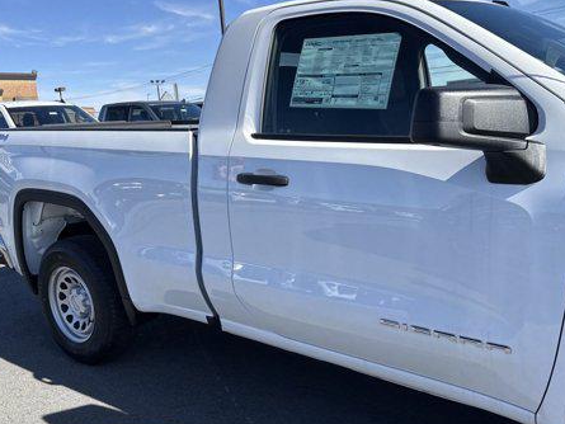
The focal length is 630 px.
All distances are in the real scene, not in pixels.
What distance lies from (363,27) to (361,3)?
102mm

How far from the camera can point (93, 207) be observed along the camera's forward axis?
3.72 m

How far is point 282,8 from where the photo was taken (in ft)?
9.96

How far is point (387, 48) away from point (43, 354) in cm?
322

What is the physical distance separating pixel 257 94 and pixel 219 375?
6.14 ft

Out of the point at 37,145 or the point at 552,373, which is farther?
the point at 37,145

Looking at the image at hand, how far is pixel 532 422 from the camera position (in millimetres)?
2248

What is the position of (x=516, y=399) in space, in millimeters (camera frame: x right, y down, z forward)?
(834, 670, 2259)

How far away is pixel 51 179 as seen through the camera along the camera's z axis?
13.0 ft

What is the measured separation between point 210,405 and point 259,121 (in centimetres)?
166

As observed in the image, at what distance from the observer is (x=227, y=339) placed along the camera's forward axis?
4580mm

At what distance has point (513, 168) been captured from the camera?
6.84 feet

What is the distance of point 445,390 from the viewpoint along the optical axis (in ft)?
8.13

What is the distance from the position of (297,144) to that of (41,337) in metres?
3.03

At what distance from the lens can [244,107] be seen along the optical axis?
305 cm

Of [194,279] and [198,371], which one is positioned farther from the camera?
[198,371]

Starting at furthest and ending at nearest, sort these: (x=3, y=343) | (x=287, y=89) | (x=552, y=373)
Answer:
(x=3, y=343)
(x=287, y=89)
(x=552, y=373)

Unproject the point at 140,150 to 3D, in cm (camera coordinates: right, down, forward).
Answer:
(-77, -33, 341)

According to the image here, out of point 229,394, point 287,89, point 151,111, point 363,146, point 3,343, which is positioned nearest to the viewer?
point 363,146

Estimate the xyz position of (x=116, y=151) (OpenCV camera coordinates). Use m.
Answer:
(-0.94, -0.34, 3.55)

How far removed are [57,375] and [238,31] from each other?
2.49 meters

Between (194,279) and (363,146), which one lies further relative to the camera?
(194,279)

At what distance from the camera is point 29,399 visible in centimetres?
371
